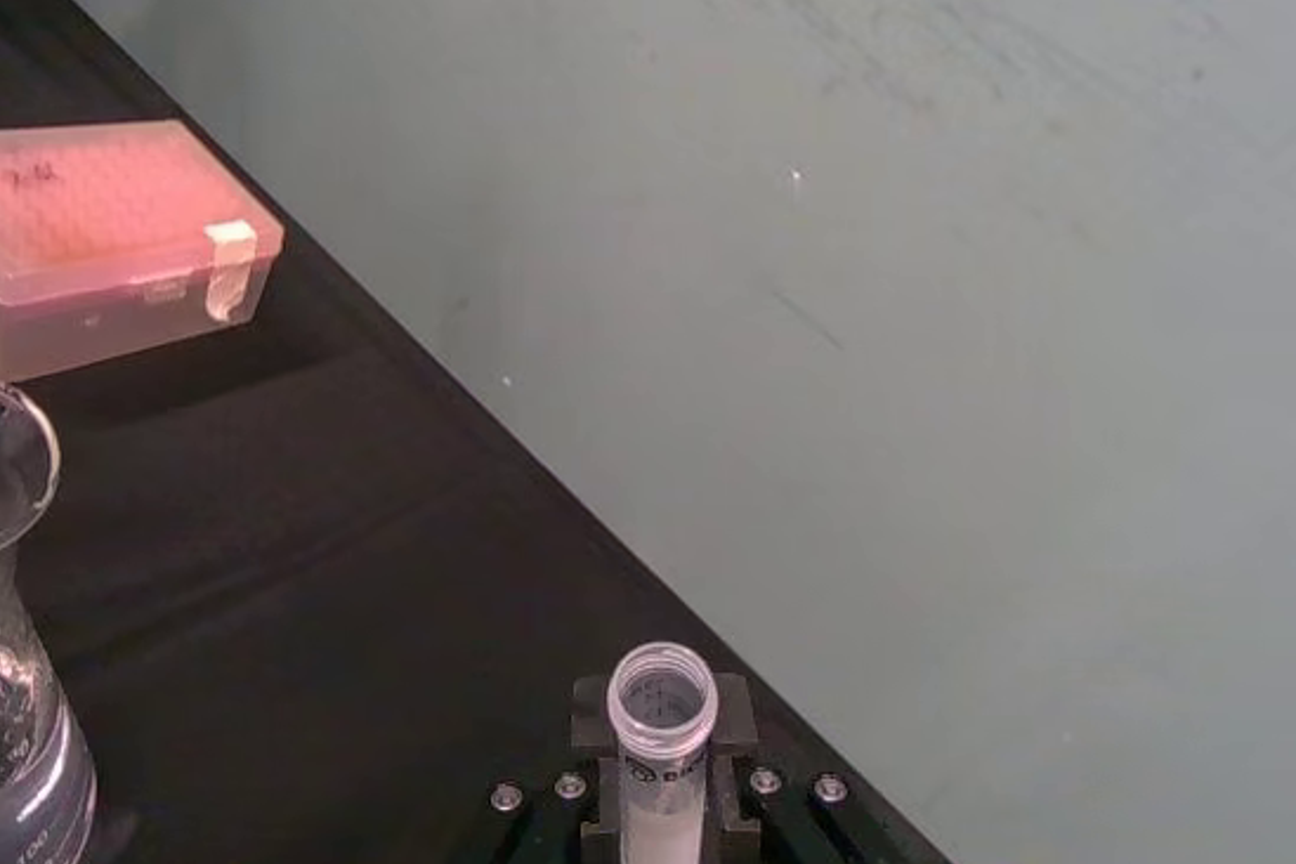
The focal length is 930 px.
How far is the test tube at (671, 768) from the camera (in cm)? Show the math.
True span ≈ 1.3 cm
Edges: (622, 768), (707, 768)
Span in pixels = 707 - 622 = 85 px
Depth = focal length × true span / span in pixels = 930 × 1.3 / 85 = 14.2 cm
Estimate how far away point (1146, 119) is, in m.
0.569
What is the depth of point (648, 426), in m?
0.866
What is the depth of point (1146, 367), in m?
0.611
